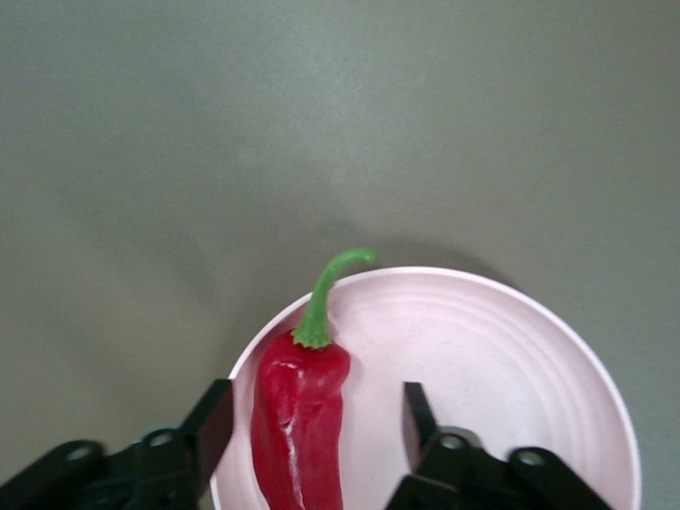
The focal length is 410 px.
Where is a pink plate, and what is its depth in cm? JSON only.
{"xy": [511, 352], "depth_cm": 20.3}
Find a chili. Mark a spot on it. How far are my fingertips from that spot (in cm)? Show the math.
Where the fingertips would meet: at (317, 415), depth ≈ 16.4 cm
Chili: at (298, 420), depth ≈ 18.2 cm
Ahead = object depth − fingertip depth = 18.2 − 16.4 = 1.8 cm
Right of the fingertips ≈ -1.0 cm
Down from the fingertips ≈ 0.9 cm
Distance = √(ahead² + right² + down²) = √(1.8² + (-1.0)² + 0.9²) = 2.2 cm
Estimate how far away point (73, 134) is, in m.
0.231
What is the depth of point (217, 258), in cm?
22.6
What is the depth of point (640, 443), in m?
0.207
